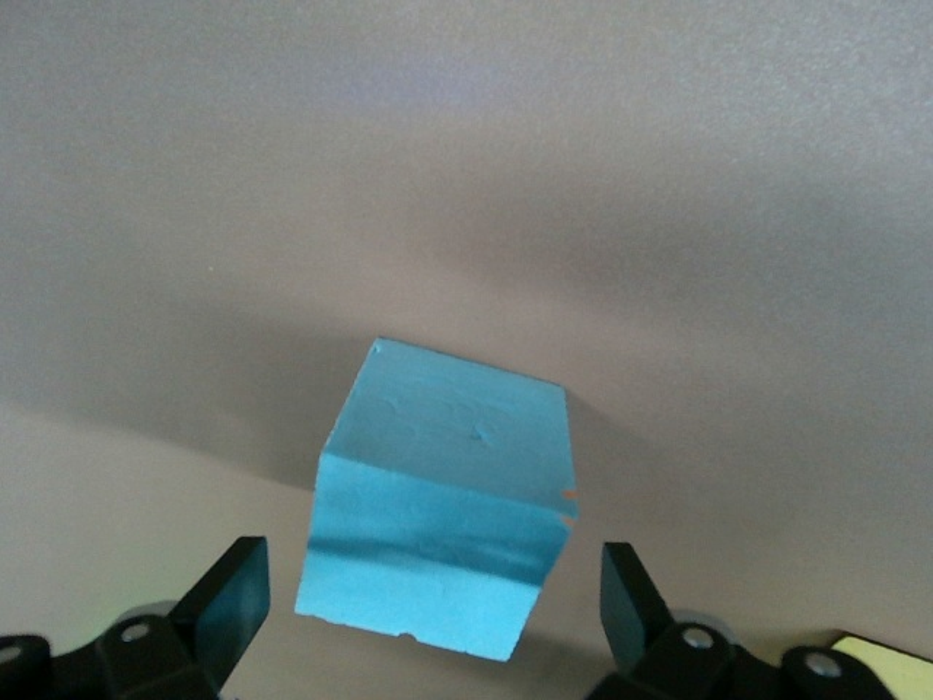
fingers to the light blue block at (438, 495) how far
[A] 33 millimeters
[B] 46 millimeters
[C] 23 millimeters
B
